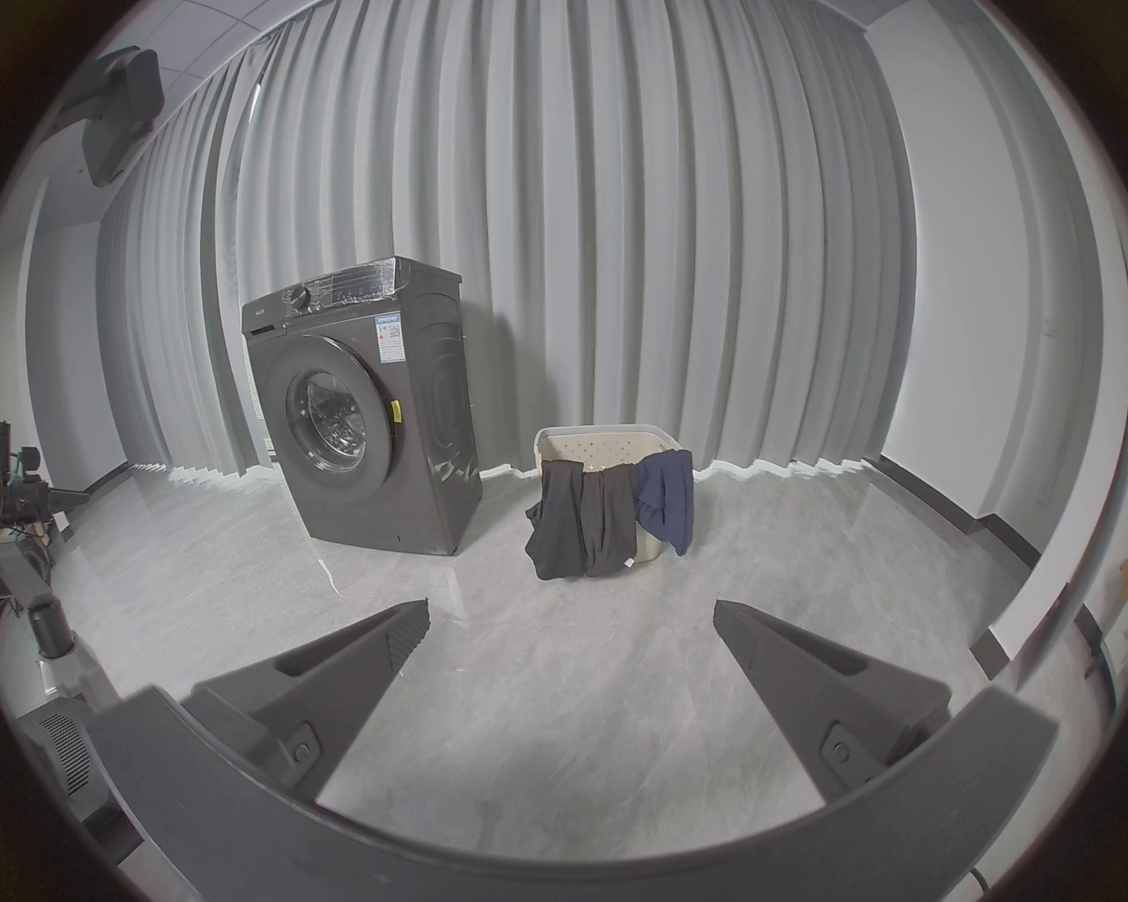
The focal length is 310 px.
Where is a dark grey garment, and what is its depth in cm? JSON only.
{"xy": [608, 490], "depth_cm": 69.3}
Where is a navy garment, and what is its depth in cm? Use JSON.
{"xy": [664, 477], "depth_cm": 69.5}
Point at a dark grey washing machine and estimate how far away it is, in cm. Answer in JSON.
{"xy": [358, 362], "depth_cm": 60.1}
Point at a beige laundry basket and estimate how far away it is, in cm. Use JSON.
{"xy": [593, 446], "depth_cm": 94.8}
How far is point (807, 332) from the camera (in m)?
1.047
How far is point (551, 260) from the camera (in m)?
1.043
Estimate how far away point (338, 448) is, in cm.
81.5
